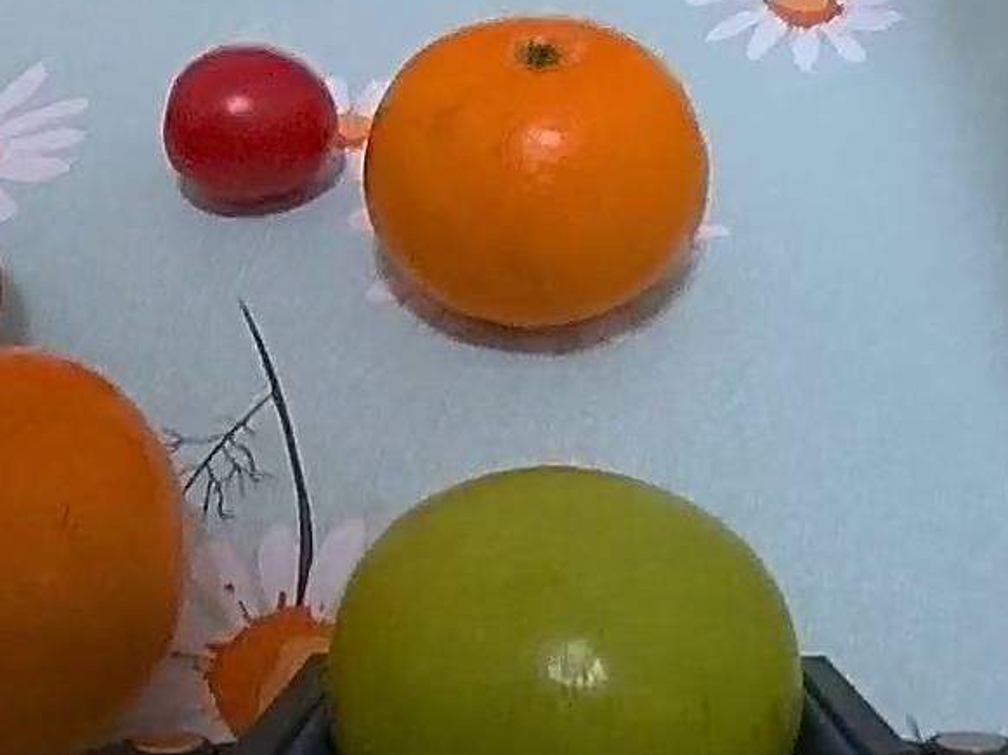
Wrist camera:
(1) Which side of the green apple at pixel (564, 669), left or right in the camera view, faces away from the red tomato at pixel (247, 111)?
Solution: right
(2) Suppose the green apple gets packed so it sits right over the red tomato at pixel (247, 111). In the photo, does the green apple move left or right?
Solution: left
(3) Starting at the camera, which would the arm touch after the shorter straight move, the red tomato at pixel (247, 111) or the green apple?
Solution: the green apple
